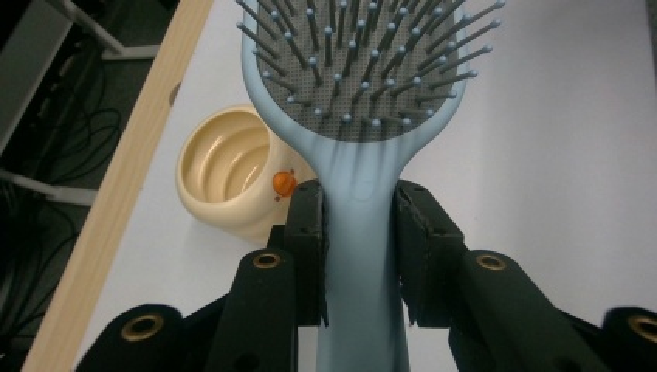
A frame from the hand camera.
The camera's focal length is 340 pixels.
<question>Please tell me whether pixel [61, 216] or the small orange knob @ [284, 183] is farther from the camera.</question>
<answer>pixel [61, 216]</answer>
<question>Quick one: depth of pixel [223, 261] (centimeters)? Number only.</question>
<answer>33.3</answer>
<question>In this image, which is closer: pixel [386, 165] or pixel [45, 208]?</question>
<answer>pixel [386, 165]</answer>
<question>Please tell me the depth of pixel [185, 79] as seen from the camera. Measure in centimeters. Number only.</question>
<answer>45.0</answer>
